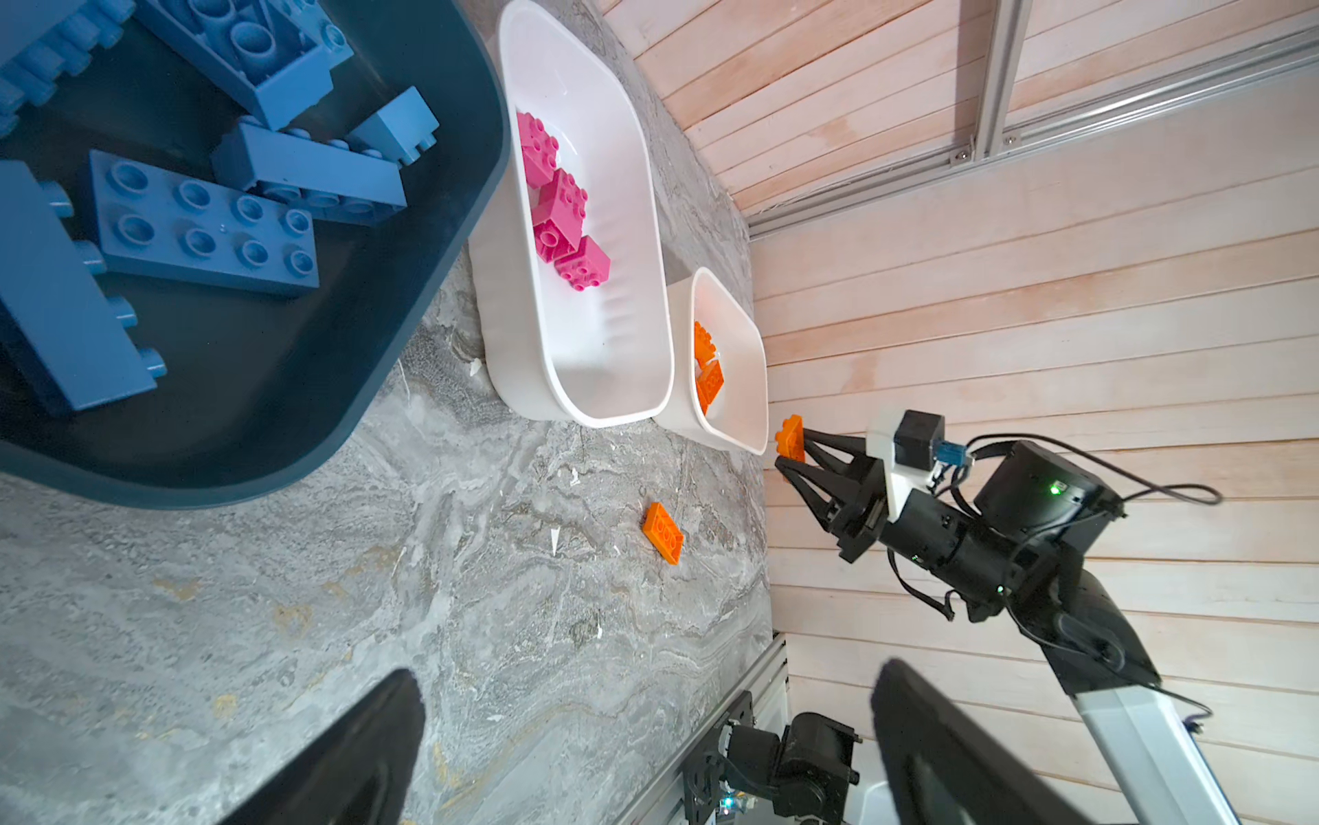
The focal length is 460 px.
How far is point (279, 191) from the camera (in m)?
0.193
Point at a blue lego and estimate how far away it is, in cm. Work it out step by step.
Pixel: (176, 227)
Edges: (185, 280), (213, 184)
Apparent span = √((213 − 185)² + (280 − 184)²) = 100 px
Real span ≈ 3.6 cm
Distance = focal length × real span / apparent span = 460 × 3.6 / 100 = 16.6 cm
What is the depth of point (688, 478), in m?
0.557
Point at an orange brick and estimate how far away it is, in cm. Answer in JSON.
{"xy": [661, 531], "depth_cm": 46.5}
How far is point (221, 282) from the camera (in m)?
0.182
